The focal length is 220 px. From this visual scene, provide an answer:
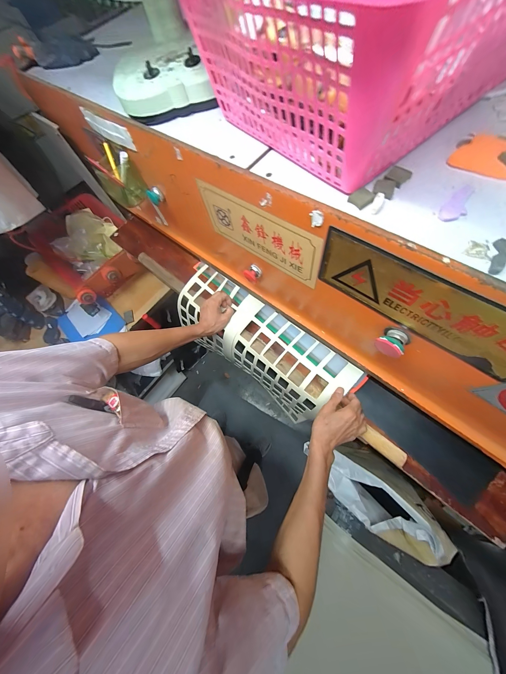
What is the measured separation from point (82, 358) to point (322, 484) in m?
0.457

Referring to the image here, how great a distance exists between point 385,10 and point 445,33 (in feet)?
0.209

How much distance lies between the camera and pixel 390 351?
340 millimetres

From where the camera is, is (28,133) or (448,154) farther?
(28,133)

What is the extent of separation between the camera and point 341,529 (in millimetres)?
725

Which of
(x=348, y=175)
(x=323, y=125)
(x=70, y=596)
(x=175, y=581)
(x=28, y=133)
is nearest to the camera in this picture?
(x=70, y=596)

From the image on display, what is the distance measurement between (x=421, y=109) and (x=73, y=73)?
2.908 ft

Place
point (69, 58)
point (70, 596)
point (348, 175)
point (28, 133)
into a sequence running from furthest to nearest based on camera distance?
point (28, 133) > point (69, 58) > point (348, 175) > point (70, 596)

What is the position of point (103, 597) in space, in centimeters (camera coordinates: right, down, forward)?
(-10.7, 18.7, 16.0)

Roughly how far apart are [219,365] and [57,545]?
149.5 centimetres

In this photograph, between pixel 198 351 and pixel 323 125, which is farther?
pixel 198 351

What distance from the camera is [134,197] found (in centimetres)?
58.9

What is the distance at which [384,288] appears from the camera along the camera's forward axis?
29.6 cm

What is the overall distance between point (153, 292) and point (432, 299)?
3.429 ft

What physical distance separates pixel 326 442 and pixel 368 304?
275mm

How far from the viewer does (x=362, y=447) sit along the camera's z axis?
4.171 ft

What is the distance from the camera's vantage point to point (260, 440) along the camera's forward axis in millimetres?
1361

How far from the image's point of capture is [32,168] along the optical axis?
1.128m

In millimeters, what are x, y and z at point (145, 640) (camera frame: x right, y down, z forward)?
(-77, 217, 159)

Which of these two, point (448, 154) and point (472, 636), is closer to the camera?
point (448, 154)

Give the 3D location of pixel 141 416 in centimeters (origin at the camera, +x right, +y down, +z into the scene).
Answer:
(-17.1, 12.2, 34.2)

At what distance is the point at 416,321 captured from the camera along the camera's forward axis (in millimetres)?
302

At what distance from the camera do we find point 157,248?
2.728 ft
